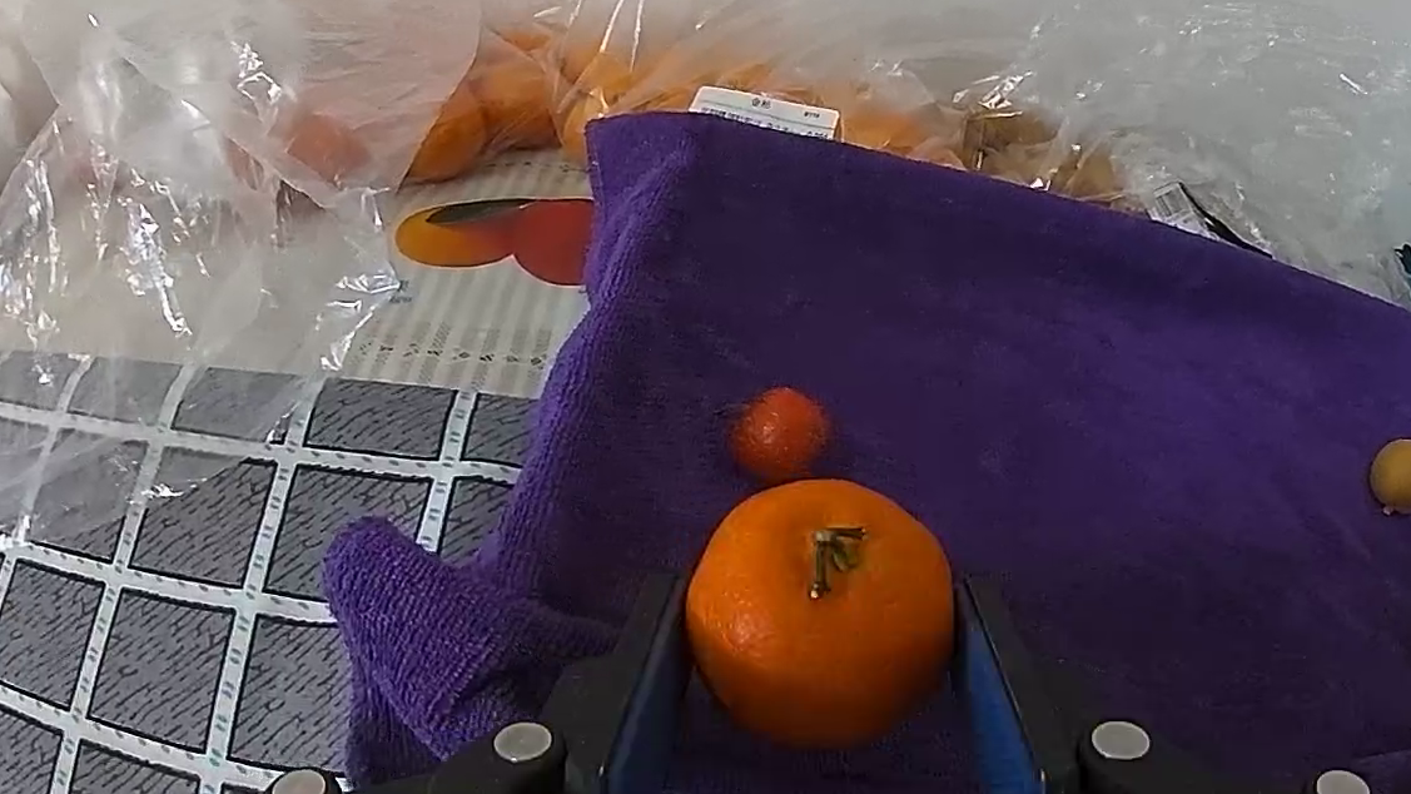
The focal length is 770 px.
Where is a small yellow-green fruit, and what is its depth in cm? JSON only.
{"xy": [1405, 470], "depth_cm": 21.3}
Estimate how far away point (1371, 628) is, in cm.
18.0
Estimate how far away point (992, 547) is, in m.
0.182
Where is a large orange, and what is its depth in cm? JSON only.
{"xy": [820, 628], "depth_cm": 10.0}
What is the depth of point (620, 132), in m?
0.239
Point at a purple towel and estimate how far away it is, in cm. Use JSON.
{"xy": [1141, 425], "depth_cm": 22.7}
